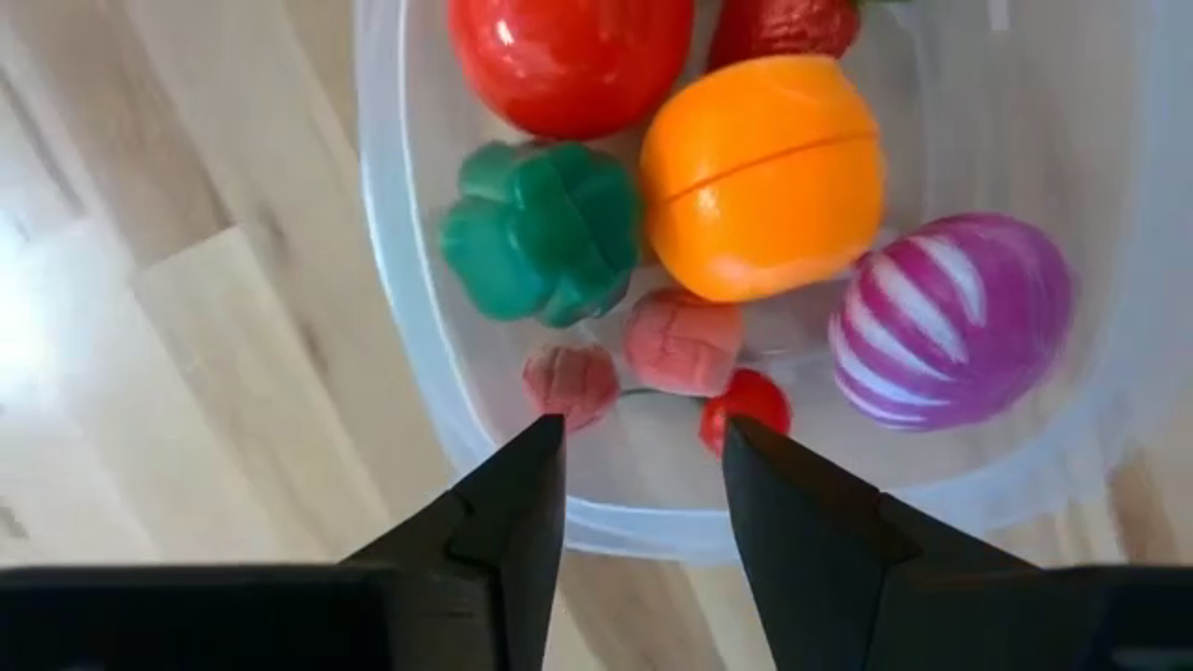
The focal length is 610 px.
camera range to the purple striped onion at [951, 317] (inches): 4.9
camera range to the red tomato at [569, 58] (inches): 4.6
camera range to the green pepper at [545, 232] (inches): 4.7
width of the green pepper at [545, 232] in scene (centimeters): 4.5
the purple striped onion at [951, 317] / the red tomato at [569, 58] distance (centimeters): 9.3
